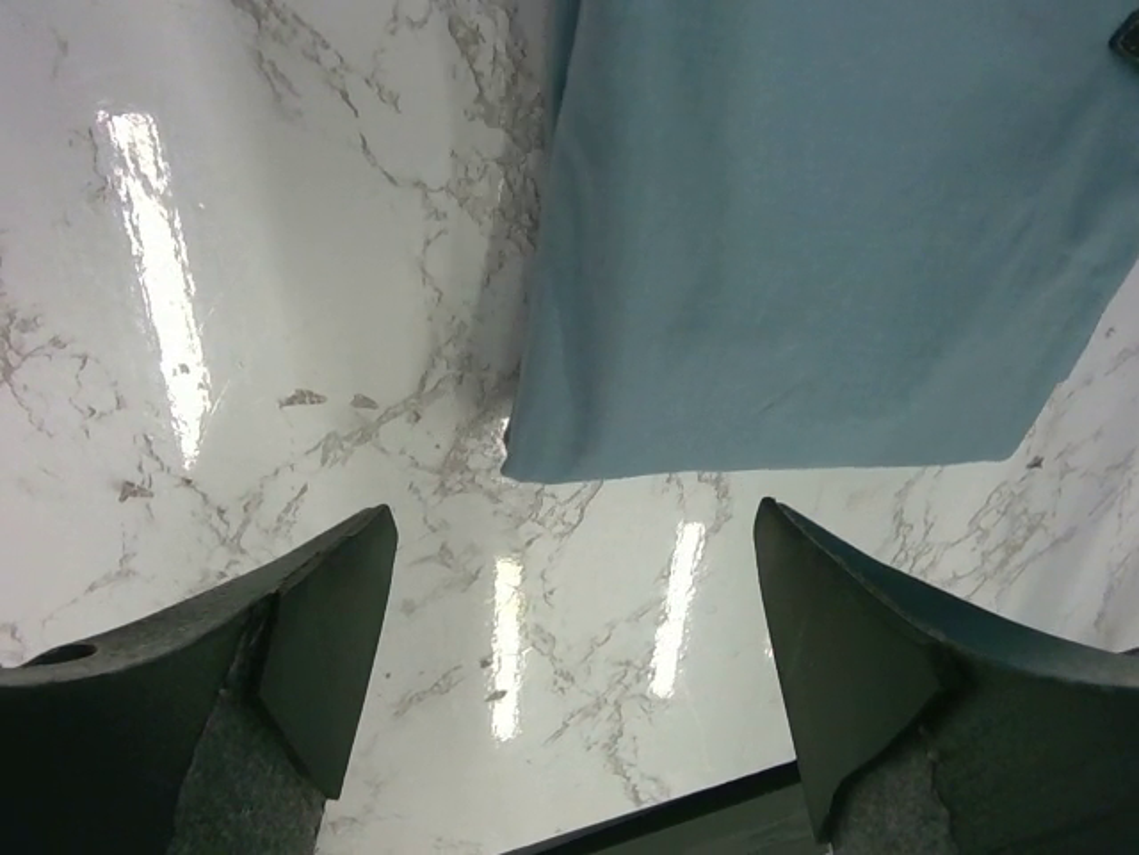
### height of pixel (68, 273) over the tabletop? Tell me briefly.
Pixel (68, 273) is 0.000 m above the tabletop.

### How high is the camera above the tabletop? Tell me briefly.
The lens's height over the tabletop is 0.228 m.

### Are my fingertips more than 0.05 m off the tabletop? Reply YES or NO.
YES

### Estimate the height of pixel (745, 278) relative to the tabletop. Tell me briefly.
Pixel (745, 278) is 0.024 m above the tabletop.

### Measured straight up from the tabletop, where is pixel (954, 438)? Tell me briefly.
Relative to the tabletop, the height of pixel (954, 438) is 0.021 m.

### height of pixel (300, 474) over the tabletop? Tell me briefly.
Measured up from the tabletop, pixel (300, 474) is at 0.000 m.

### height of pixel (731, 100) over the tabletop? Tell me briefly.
Relative to the tabletop, the height of pixel (731, 100) is 0.023 m.

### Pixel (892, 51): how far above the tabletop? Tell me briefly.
Relative to the tabletop, the height of pixel (892, 51) is 0.021 m.

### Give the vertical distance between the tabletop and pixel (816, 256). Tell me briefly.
Relative to the tabletop, the height of pixel (816, 256) is 0.023 m.

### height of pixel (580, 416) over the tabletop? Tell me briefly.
Measured up from the tabletop, pixel (580, 416) is at 0.022 m.

